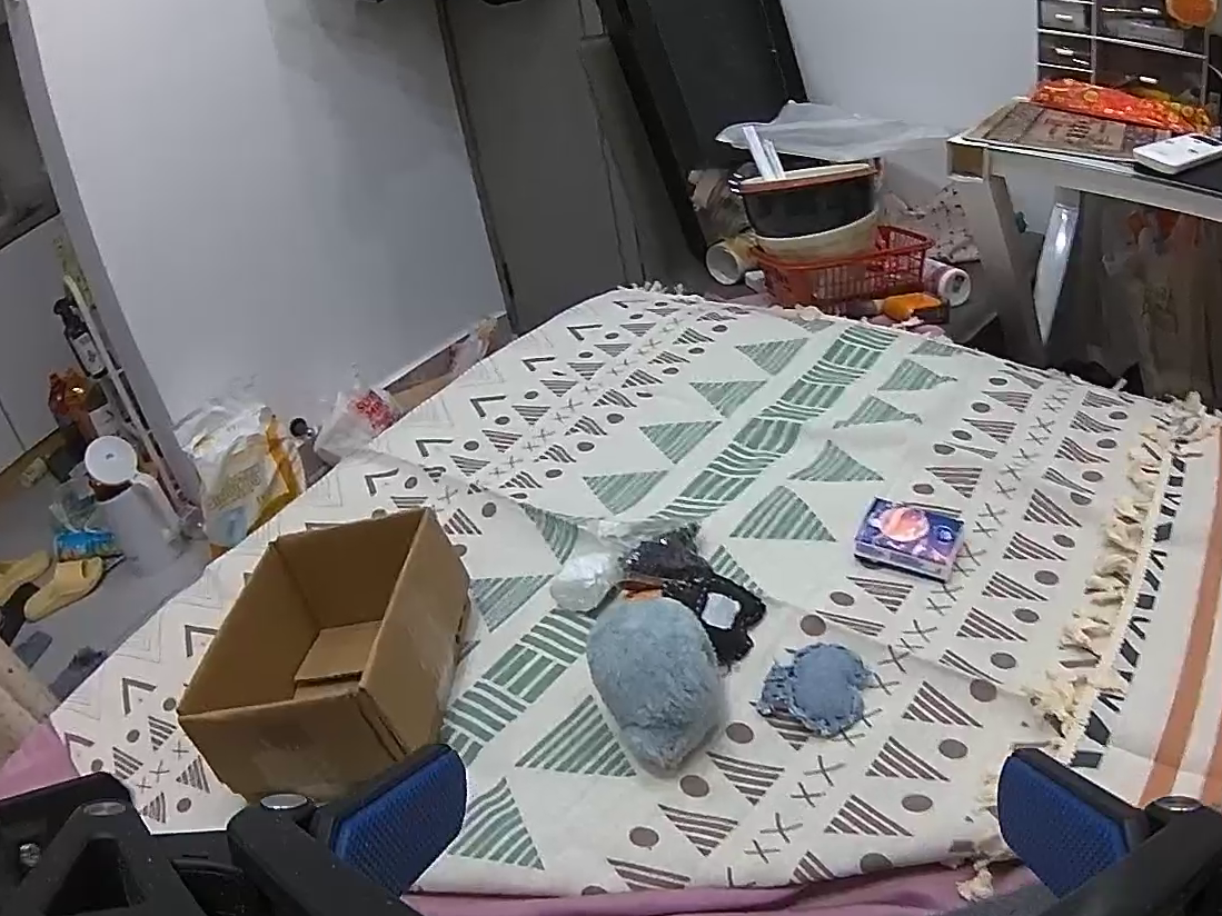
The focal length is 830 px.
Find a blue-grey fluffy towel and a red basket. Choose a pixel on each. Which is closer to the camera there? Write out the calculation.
Blue-grey fluffy towel: at (652, 659), depth: about 46.4 cm
Red basket: at (881, 272), depth: about 93.2 cm
Comparison: 46.4 < 93.2
Answer: blue-grey fluffy towel
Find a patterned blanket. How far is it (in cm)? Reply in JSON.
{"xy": [1134, 608], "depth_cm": 52.5}
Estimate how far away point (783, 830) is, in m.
0.443
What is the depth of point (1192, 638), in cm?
49.2
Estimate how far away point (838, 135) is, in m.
0.986
